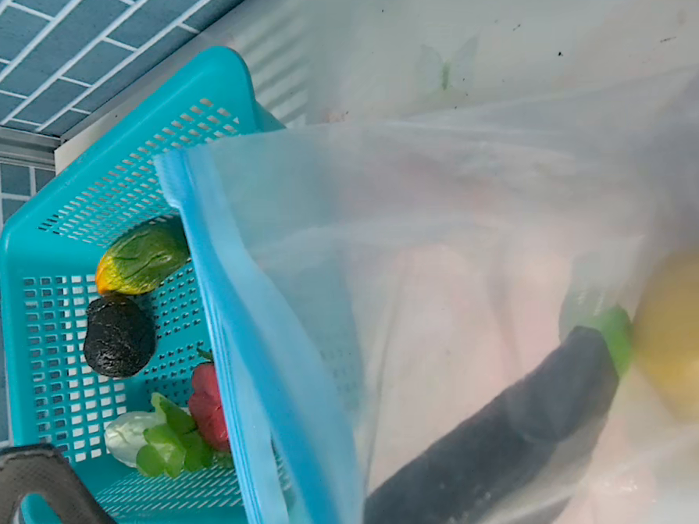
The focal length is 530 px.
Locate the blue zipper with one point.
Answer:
(265, 343)

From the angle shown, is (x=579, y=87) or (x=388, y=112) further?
(x=388, y=112)

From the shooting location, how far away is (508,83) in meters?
0.32

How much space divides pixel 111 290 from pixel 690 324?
0.46 m

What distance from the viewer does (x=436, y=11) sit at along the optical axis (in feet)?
1.14

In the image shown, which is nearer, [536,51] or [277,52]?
[536,51]

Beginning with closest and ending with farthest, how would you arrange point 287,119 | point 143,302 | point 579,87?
point 579,87, point 287,119, point 143,302

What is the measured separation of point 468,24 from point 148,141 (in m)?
0.23

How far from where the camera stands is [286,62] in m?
0.42

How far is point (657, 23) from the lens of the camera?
0.892ft

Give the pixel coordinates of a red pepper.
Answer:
(207, 402)

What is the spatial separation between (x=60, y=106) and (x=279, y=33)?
1.114 feet

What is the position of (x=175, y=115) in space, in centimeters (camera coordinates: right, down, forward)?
(-11.7, -9.2, 35.4)

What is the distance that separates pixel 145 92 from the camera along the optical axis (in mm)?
562

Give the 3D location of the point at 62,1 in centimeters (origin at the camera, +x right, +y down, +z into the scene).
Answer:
(-24.5, -20.8, 44.7)

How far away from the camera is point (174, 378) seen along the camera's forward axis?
490 mm

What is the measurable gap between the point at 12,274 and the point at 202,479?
0.898 feet

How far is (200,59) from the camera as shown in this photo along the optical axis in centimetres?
31.7

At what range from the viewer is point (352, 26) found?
38.6 centimetres
